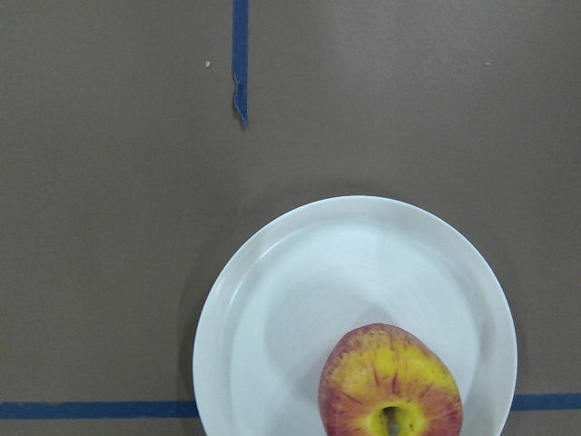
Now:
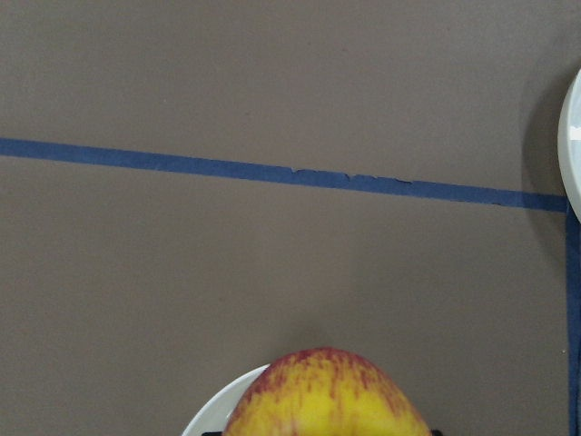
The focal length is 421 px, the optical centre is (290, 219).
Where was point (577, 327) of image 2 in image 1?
out of view
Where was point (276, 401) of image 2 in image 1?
moved
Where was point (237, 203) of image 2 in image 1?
out of view
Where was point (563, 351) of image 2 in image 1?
out of view
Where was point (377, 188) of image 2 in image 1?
[22, 419]
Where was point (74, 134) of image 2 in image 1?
out of view
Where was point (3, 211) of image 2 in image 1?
out of view
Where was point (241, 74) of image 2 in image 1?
out of view
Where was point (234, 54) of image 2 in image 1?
out of view
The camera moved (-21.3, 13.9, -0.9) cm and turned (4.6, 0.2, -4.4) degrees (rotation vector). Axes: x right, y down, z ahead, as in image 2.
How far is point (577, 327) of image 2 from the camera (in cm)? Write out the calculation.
Match in image 1: out of view, so can't triangulate
Depth ≈ 23.5 cm
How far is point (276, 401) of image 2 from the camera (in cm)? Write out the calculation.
Match in image 1: it moved, so can't triangulate
Depth ≈ 14.7 cm
